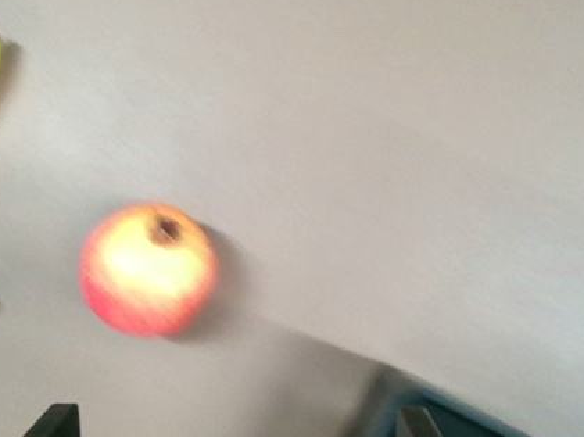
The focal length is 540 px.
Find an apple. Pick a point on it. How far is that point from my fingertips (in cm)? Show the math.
Where the fingertips would meet: pixel (238, 435), depth ≈ 16.4 cm
Apple: pixel (149, 264), depth ≈ 29.0 cm
Forward = object depth − fingertip depth = 29.0 − 16.4 = 12.6 cm
Right of the fingertips ≈ -5.6 cm
Down from the fingertips ≈ -4.5 cm
Distance = √(forward² + right² + down²) = √(12.6² + (-5.6)² + (-4.5)²) = 14.5 cm
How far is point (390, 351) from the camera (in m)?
0.350
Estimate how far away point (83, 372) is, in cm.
36.3
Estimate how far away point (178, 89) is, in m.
0.367
